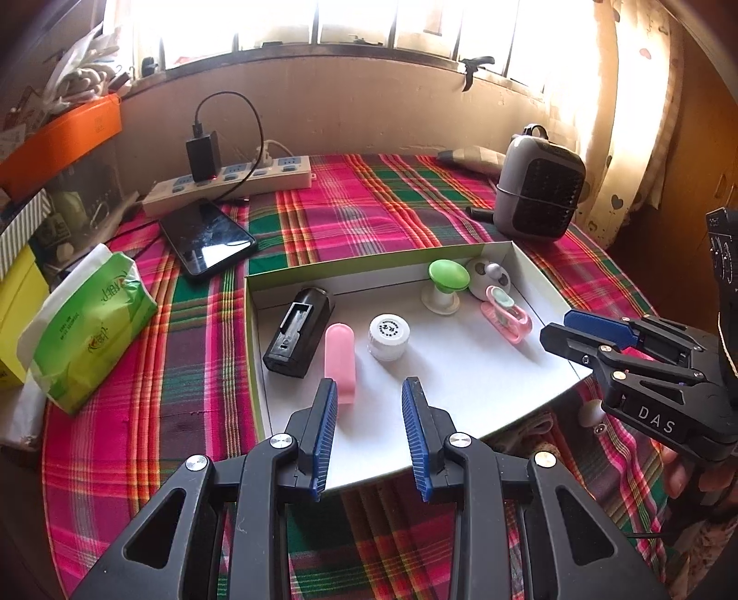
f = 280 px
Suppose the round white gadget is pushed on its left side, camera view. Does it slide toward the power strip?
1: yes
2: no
2
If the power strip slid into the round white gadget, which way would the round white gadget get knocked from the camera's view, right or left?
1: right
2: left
1
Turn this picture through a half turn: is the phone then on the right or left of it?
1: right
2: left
1
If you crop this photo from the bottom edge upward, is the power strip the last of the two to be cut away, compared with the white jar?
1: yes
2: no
1
